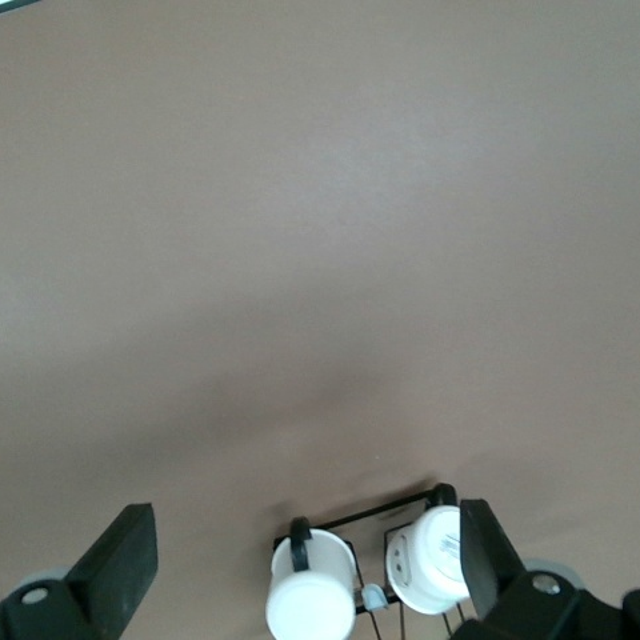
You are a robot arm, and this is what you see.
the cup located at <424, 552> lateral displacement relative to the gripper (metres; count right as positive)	0.096
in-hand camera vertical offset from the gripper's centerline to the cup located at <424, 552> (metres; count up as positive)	-0.214
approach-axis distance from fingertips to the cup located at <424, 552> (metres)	0.333
